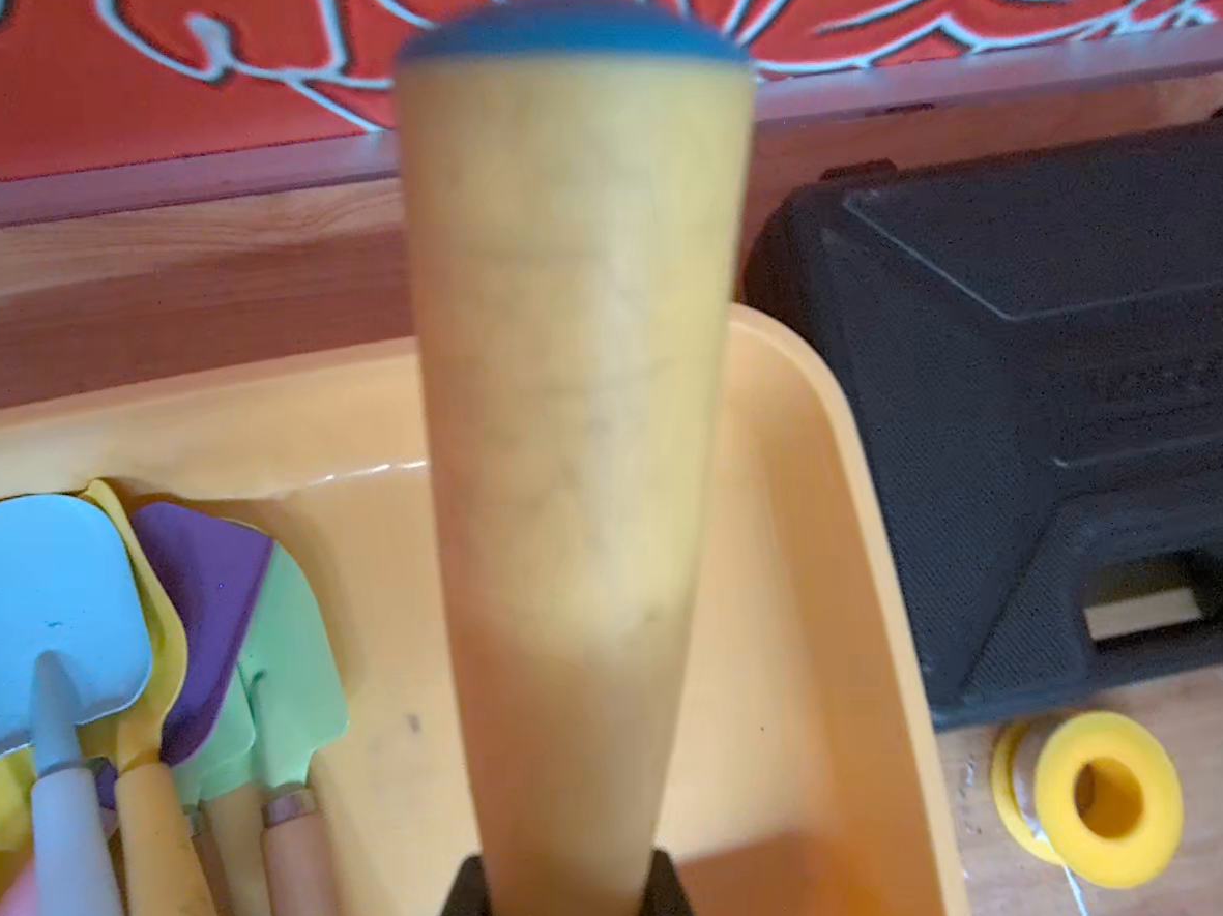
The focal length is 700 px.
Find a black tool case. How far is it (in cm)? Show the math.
Location: (1126, 334)
Opposite edges: (1078, 145), (1190, 668)
Size in pixels = √((1190 − 1078)² + (668 − 145)²) = 535 px
Actual size ≈ 18.2 cm
Distance = focal length × actual size ÷ size in pixels = 700 × 18.2 ÷ 535 = 23.8 cm
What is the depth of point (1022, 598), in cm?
22.6
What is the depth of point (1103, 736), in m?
0.26
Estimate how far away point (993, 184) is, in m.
0.25
